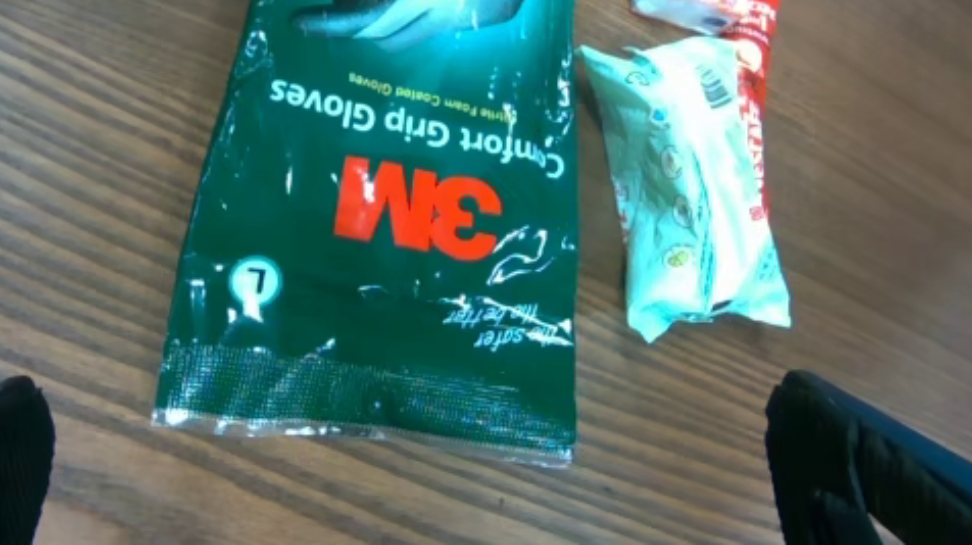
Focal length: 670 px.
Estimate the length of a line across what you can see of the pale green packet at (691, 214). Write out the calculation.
Physical size ≈ 11.1 cm
Opposite edges: (661, 48), (710, 319)
Apparent size = √((710 - 661)² + (319 - 48)²) = 275 px
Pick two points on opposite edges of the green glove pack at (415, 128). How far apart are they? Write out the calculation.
Physical size ≈ 13.2 cm
Opposite edges: (219, 119), (574, 136)
Apparent size = √((574 - 219)² + (136 - 119)²) = 355 px
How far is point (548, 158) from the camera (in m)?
0.25
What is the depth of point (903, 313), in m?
0.34
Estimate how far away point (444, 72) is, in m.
0.25
